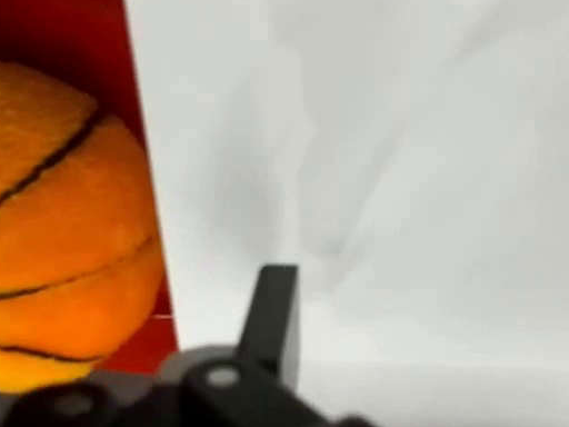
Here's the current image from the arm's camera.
Input: What is the distance between the camera and the spot at (140, 27)? Give it in cm. Just the number.
Output: 14.9
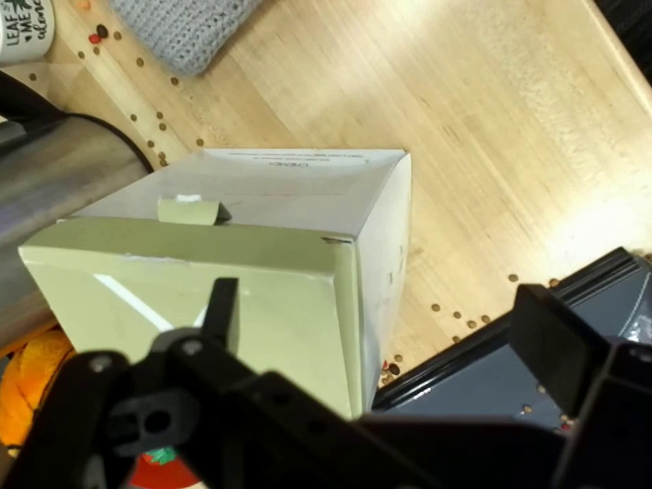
Input: What is the distance between the camera and the white cup near (29, 30)? Give it in cm. Just the number.
Output: 35.2
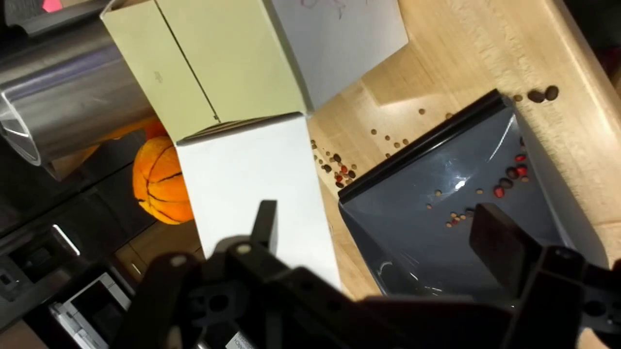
Input: What is the distance between the camera and the wooden table near (466, 54)? Give it in cm. Just the number.
Output: 28.6
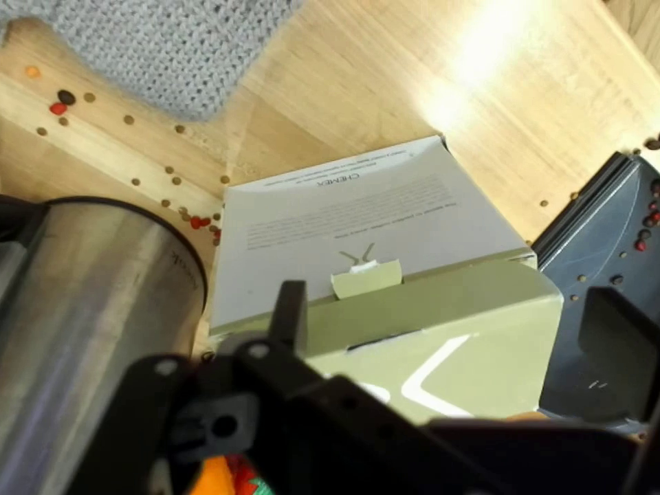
Input: What is the distance between the camera and the white box near (359, 212)? Give it in cm. Just the number.
Output: 29.5
